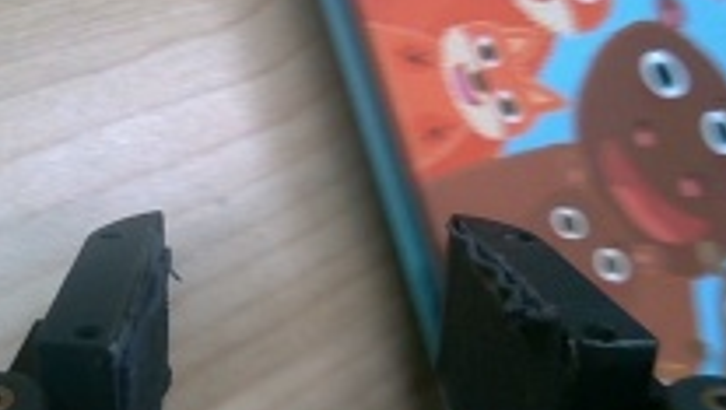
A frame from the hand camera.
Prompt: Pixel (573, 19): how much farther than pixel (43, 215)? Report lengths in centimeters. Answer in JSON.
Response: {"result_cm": 5.5}

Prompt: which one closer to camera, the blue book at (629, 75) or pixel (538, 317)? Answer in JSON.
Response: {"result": "pixel (538, 317)"}

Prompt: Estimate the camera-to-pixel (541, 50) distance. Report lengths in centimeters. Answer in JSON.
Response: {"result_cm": 15.6}

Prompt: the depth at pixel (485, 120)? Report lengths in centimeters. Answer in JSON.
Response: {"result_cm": 13.7}

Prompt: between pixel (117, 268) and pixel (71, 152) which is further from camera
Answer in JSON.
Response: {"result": "pixel (71, 152)"}

